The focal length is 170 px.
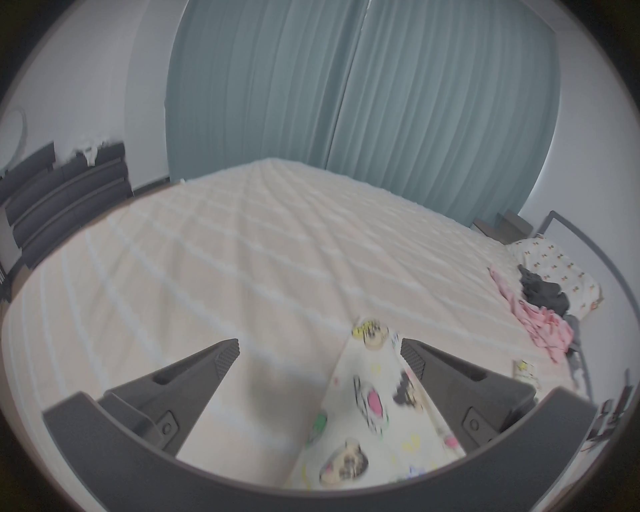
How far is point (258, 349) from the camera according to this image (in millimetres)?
174

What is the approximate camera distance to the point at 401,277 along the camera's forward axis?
1.089 ft

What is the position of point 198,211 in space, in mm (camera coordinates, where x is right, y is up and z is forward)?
(-291, 106, 357)

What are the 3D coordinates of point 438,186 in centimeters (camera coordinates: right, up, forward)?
(85.0, 49.5, 102.8)

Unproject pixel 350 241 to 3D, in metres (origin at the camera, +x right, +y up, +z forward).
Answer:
(0.072, 0.033, 0.392)

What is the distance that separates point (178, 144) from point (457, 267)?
2.21 metres

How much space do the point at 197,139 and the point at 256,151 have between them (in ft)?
2.09

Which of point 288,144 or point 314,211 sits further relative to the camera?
point 288,144

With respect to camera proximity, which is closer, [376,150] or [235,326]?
[235,326]

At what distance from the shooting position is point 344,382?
0.16m

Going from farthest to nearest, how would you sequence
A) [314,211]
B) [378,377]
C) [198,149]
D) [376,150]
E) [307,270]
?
1. [198,149]
2. [376,150]
3. [314,211]
4. [307,270]
5. [378,377]

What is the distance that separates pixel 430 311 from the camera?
0.28m

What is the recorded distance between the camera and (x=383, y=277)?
320 millimetres

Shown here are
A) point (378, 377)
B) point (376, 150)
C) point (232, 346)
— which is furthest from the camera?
point (376, 150)

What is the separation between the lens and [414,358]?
0.08 metres

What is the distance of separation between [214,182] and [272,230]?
14.67 inches

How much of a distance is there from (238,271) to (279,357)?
14.5 cm

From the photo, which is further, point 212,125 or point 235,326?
point 212,125

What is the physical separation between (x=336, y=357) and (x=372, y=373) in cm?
4.7

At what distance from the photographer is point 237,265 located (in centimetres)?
26.2

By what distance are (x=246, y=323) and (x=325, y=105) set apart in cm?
125.2

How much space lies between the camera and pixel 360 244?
39.2 centimetres

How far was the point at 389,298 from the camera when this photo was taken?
0.28 meters
